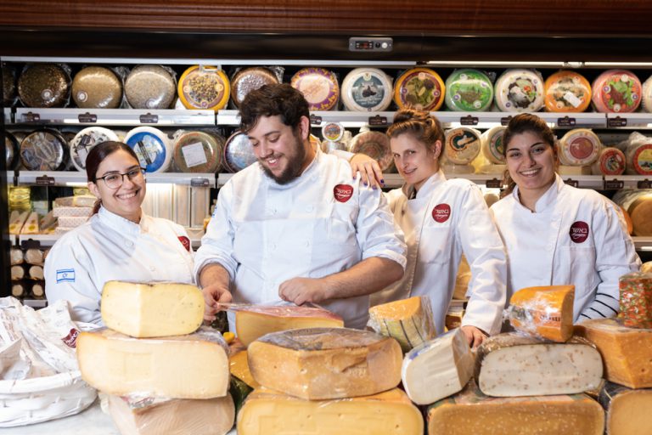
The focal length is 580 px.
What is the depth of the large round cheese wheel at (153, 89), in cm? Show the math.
Opposite edges: (123, 86), (176, 86)
True size ≈ 33.0 cm
Apparent size = 176 - 123 = 53 px
Distance = focal length * true size / apparent size = 580 * 33.0 / 53 = 361.1 cm
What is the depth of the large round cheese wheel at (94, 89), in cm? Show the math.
Opposite edges: (71, 88), (122, 88)
True size ≈ 31.9 cm
Apparent size = 122 - 71 = 51 px
Distance = focal length * true size / apparent size = 580 * 31.9 / 51 = 362.8 cm
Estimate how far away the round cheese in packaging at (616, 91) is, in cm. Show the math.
Opposite edges: (591, 90), (642, 90)
True size ≈ 32.2 cm
Apparent size = 642 - 591 = 51 px
Distance = focal length * true size / apparent size = 580 * 32.2 / 51 = 366.2 cm
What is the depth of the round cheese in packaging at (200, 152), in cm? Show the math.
Opposite edges: (172, 153), (223, 153)
True size ≈ 31.0 cm
Apparent size = 223 - 172 = 51 px
Distance = focal length * true size / apparent size = 580 * 31.0 / 51 = 352.5 cm
